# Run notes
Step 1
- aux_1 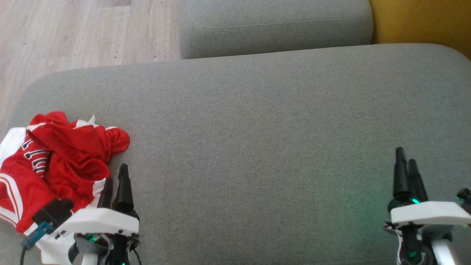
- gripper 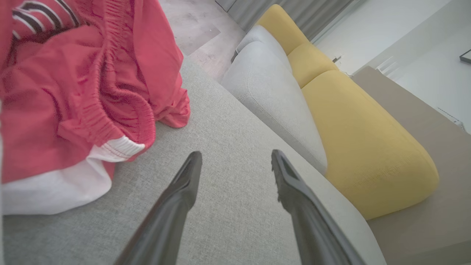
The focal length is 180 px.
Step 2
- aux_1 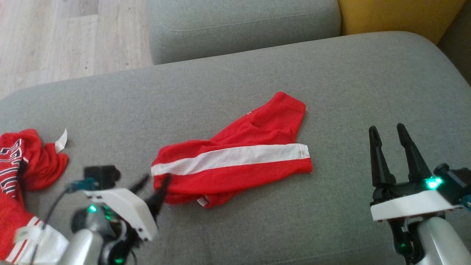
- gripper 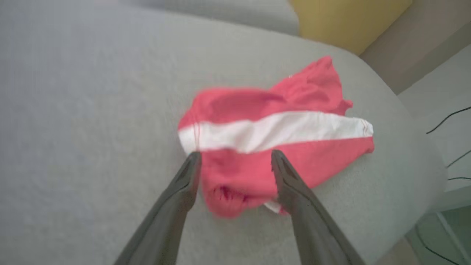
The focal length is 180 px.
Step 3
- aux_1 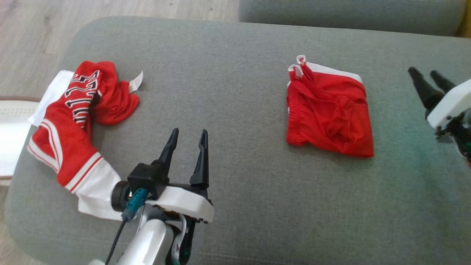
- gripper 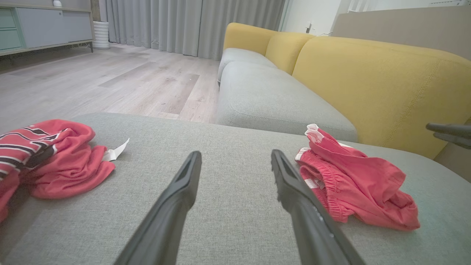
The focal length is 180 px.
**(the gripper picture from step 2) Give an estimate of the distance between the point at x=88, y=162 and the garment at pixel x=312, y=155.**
207 millimeters.

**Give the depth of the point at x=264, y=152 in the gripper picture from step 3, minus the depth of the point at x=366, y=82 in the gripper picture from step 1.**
-1175 millimeters.

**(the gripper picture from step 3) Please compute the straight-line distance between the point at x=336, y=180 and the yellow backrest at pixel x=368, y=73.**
787 millimeters.

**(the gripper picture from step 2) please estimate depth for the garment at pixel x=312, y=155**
191 millimeters.

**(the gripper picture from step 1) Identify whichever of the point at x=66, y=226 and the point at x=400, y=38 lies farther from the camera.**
The point at x=400, y=38.

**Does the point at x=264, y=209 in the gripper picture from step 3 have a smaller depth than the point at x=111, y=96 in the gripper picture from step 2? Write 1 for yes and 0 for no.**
0

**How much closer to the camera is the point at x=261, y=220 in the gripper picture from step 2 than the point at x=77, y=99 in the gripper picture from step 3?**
1007 millimeters.

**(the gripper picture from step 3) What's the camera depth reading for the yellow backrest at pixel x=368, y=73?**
781 millimeters.

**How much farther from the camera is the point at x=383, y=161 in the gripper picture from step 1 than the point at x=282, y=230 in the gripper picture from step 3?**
487 millimeters.

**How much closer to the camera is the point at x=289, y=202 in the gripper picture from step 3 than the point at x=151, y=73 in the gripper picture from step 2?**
129 millimeters.

